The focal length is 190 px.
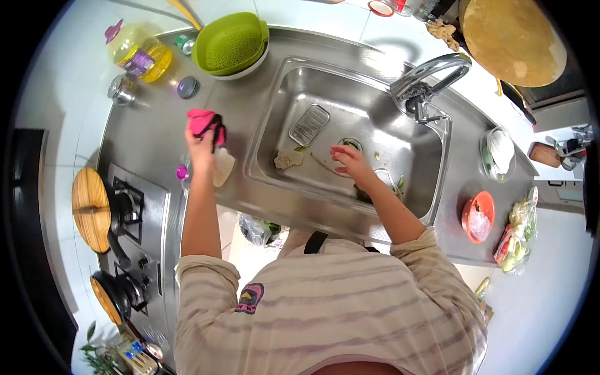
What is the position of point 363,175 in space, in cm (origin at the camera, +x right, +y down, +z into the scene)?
(13.1, -2.8, 41.2)

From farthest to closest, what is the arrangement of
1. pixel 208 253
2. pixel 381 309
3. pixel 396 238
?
pixel 396 238
pixel 208 253
pixel 381 309

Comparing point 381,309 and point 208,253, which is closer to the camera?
point 381,309

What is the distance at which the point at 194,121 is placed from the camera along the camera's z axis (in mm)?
390

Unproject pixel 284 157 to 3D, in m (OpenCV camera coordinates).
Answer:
(-0.073, -0.118, 0.720)

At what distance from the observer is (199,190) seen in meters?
0.361

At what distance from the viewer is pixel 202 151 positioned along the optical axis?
383mm

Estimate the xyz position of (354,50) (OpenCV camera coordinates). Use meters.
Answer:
(0.169, -0.458, 0.504)

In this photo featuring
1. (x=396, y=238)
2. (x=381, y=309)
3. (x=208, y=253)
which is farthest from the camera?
(x=396, y=238)

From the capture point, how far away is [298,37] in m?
0.525

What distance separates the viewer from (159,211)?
1.695 ft

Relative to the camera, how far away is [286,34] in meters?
0.532

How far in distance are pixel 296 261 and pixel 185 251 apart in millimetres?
234

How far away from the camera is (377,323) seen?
0.544 feet

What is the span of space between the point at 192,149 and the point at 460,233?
87.0cm

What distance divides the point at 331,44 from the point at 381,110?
302mm

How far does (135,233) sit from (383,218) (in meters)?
0.865

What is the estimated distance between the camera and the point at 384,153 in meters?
0.730

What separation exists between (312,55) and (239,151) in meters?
0.410

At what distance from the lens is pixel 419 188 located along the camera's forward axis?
0.638 m

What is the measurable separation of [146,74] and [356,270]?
0.907 metres

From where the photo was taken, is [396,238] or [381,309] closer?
[381,309]
